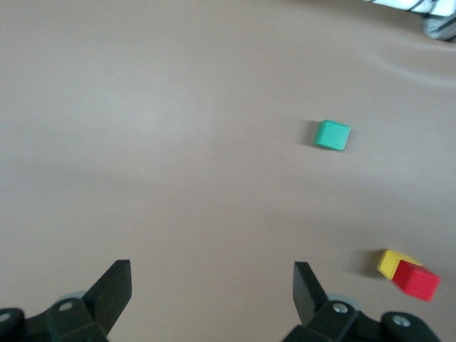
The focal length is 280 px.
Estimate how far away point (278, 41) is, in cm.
56.5
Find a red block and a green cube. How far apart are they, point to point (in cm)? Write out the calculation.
Red block: pixel (412, 278), depth ≈ 50.1 cm
Green cube: pixel (333, 133), depth ≈ 53.0 cm
Gap in the image plane ≈ 30.1 cm
Depth gap = 53.0 − 50.1 = 2.9 cm
Distance = √(gap in the image plane² + depth gap²) = √(30.1² + 2.9²) = 30.2 cm
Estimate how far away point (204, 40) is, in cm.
57.7
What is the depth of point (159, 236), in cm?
62.9
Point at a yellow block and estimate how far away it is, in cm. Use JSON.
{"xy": [390, 259], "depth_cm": 57.7}
